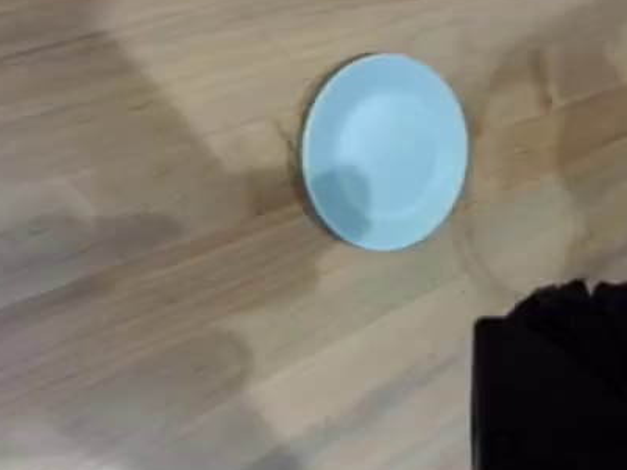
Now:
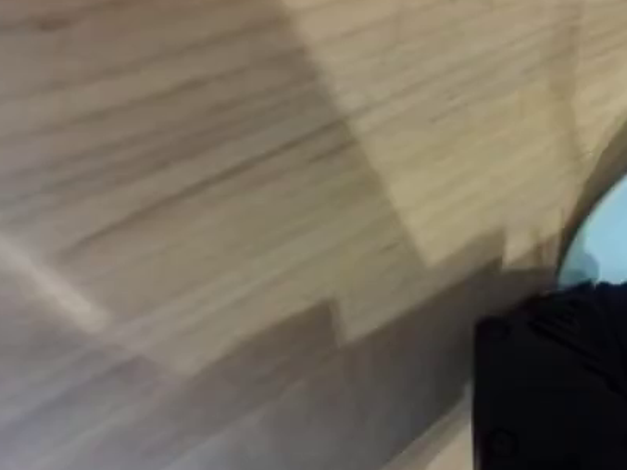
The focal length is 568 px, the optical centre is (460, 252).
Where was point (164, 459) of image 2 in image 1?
[11, 183]
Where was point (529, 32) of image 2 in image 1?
[221, 0]
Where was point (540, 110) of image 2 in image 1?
[249, 45]
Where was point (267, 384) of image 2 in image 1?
[67, 163]
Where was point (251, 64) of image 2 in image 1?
[31, 7]
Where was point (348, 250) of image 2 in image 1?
[108, 102]
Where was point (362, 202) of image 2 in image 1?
[113, 78]
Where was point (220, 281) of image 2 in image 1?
[30, 101]
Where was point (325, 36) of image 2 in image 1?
out of view
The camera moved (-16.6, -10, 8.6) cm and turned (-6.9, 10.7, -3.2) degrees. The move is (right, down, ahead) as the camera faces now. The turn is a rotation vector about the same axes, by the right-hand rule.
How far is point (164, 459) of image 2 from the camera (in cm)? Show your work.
Same point in image 1: (11, 183)
Lens distortion: small
Without the rotation = (11, 183) rotated by (6.9, -10.7, 3.2) degrees = (-204, 56)
Shift in y = 56 − 459 = -403 px
Pixels from centre = 56 − 252 = -196 px
Depth = (focal length × move down − pixels from centre × move ahead) ÷ shift = (568 × (-10) − (-196) × 8.6) ÷ (-403) = (-5680 − (-1685.6)) ÷ (-403) = -3994.4 ÷ (-403) = 9.9 cm
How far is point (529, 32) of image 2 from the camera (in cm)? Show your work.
Same point in image 1: (221, 0)
Lens distortion: small
Without the rotation = (221, 0) rotated by (6.9, -10.7, 3.2) degrees = (80, -140)
Shift in x = 80 − 529 = -449 px
Pixels from centre = 80 − 460 = -380 px
Depth = (focal length × move right − pixels from centre × move ahead) ÷ shift = (568 × (-16.6) − (-380) × 8.6) ÷ (-449) = (-9428.8 − (-3268)) ÷ (-449) = -6160.8 ÷ (-449) = 13.7 cm
